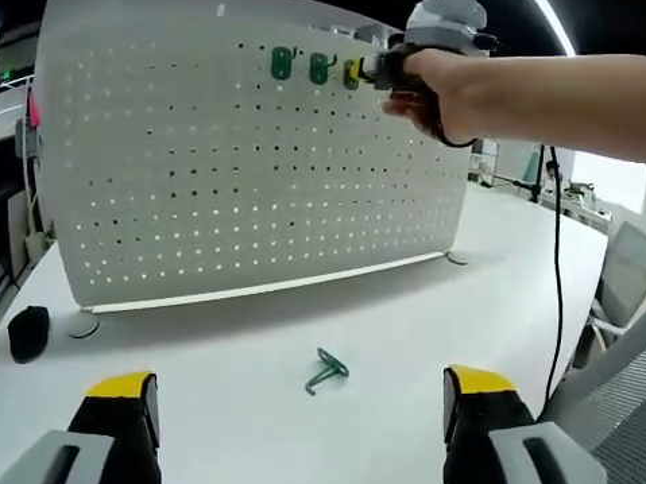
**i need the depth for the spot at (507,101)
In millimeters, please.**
144 millimeters.

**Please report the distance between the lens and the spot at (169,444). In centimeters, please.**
16.9 centimeters.

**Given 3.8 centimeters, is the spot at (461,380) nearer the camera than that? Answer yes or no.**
No.

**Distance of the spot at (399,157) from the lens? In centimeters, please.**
43.8 centimeters.

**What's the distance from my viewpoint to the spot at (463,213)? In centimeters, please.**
95.8 centimeters.

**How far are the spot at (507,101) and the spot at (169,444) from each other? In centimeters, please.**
36.4 centimeters.

